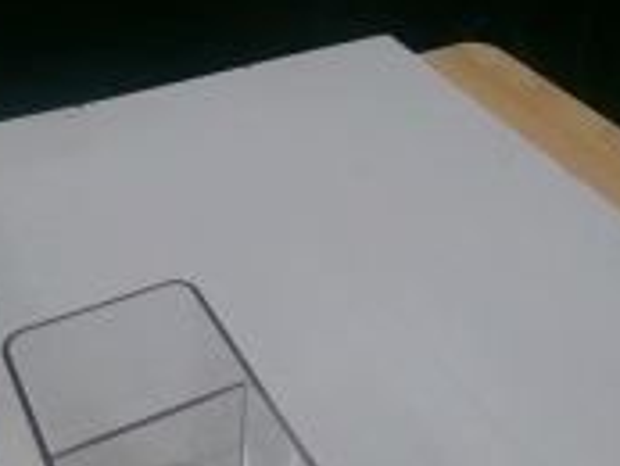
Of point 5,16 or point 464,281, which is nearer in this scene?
point 464,281

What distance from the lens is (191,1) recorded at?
1.09m

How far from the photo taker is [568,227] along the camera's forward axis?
0.46m

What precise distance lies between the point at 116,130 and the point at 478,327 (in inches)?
9.95

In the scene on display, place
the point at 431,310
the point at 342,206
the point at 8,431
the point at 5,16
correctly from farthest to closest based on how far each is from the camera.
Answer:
the point at 5,16
the point at 342,206
the point at 431,310
the point at 8,431

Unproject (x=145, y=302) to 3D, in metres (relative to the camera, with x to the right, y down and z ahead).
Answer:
(-0.052, 0.022, 0.240)

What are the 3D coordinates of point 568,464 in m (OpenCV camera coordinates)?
(0.109, 0.098, 0.335)

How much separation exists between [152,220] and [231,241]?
0.05m

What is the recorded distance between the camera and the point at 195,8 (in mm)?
1105

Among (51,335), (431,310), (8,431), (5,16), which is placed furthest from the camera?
(5,16)

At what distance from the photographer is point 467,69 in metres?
0.64

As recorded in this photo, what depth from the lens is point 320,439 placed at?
33.0 centimetres

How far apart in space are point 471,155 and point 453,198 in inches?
1.99

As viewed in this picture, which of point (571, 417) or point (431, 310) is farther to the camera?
point (431, 310)

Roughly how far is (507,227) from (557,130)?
0.493 ft

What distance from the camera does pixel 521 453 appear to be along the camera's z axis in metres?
0.34

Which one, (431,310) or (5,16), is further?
(5,16)

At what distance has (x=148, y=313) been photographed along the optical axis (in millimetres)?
243

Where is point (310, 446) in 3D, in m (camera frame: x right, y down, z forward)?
(0.000, 0.091, 0.328)

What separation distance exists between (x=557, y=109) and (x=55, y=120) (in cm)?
36.2

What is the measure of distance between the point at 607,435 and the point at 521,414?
0.122 feet

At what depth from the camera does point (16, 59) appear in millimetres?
976

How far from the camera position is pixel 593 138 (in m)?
0.57
